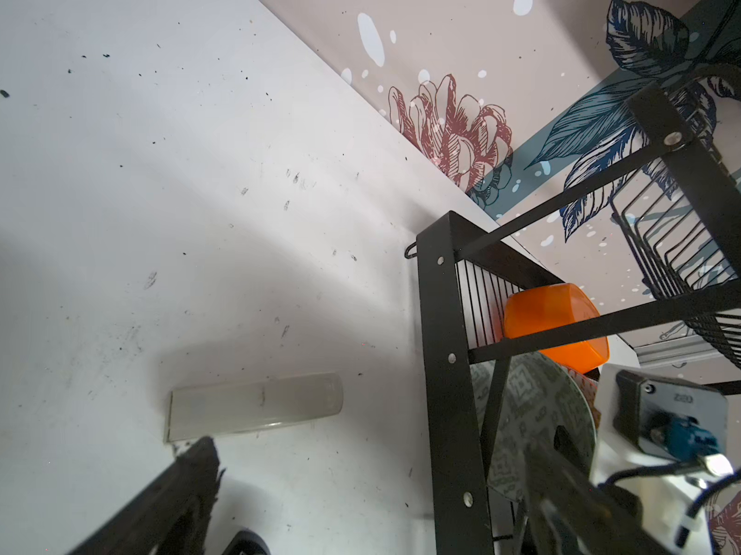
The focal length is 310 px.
In the end effector's own frame, reaching the dish rack near <727, 295> takes a move of 181 mm right, 8 mm up and 69 mm forward.
